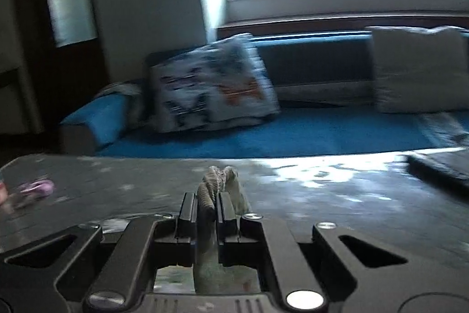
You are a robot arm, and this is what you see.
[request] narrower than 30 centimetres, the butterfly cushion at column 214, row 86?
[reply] No.
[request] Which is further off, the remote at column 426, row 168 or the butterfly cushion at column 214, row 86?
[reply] Probably the butterfly cushion.
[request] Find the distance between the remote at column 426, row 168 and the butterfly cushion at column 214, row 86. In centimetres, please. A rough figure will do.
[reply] They're about 136 centimetres apart.
